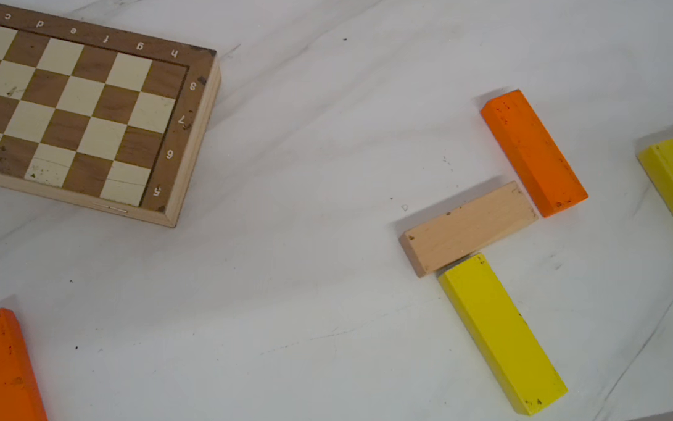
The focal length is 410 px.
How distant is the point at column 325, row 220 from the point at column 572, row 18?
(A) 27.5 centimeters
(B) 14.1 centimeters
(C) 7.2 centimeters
A
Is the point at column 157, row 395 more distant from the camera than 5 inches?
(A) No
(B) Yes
B
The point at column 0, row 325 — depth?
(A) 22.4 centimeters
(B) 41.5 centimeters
A
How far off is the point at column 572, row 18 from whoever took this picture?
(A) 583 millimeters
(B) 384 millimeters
B
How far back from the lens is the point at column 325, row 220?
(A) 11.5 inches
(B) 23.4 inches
A
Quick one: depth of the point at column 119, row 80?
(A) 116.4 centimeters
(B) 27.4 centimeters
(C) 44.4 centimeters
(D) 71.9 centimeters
B
